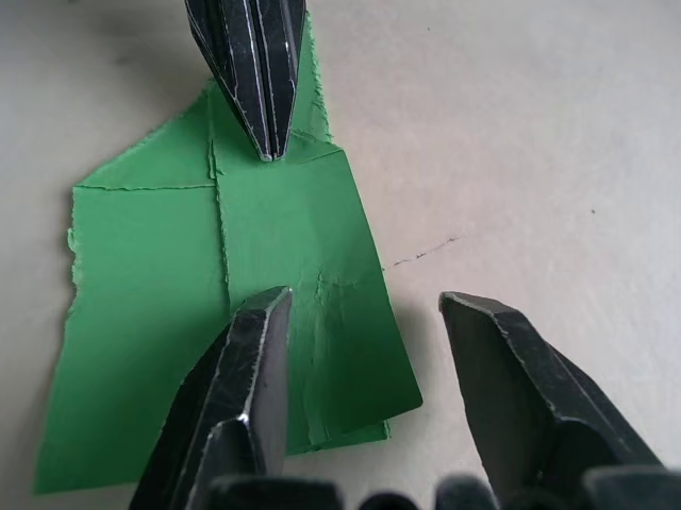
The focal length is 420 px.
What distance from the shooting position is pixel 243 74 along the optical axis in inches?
4.38

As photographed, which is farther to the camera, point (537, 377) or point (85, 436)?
point (85, 436)

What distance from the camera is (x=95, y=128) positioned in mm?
125

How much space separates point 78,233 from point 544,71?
167mm

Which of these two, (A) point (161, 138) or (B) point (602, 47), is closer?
(A) point (161, 138)

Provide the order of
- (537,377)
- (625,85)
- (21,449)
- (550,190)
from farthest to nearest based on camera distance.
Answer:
(625,85) → (550,190) → (21,449) → (537,377)

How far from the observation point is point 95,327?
0.324ft

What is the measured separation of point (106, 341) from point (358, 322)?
60 millimetres

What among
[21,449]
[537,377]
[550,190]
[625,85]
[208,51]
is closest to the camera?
[537,377]

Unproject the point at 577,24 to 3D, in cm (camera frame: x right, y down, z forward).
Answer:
(9.8, -9.5, 17.1)

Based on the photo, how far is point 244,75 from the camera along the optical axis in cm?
11.1

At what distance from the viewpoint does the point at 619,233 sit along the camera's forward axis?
13.0 centimetres

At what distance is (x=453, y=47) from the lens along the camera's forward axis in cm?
15.8

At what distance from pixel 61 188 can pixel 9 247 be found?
0.020m

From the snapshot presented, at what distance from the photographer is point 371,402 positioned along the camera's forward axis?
97mm

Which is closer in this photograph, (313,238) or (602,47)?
(313,238)

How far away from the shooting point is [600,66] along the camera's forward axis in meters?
0.162

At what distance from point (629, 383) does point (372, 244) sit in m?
0.077

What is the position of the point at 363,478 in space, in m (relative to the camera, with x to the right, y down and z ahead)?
(0.005, 0.050, 0.091)

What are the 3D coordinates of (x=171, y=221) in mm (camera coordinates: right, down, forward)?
(-46, -9, 113)

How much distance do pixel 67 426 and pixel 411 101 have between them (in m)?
0.135

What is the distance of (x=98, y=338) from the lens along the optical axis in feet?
0.320

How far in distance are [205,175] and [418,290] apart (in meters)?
0.069
